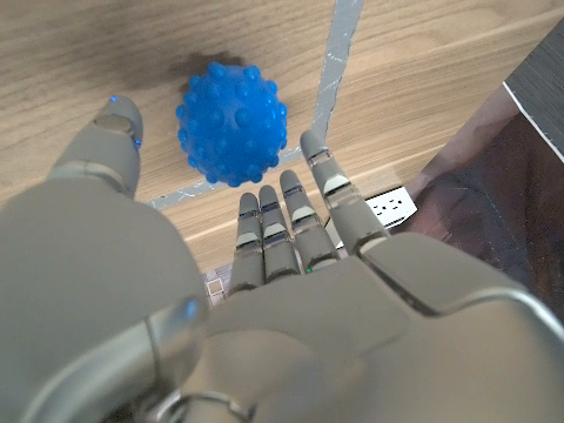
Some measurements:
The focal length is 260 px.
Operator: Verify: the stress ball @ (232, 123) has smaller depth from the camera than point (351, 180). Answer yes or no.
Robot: Yes.
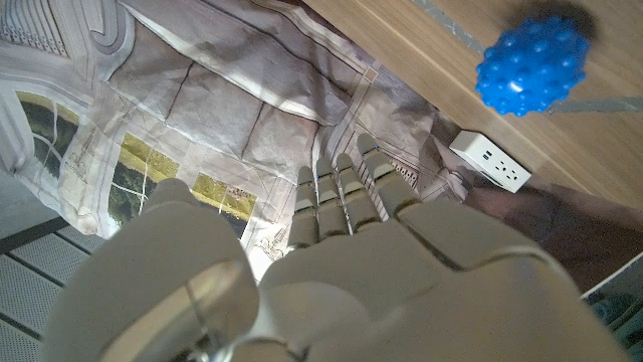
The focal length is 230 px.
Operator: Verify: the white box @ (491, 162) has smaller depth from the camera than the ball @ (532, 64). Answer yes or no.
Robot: No.
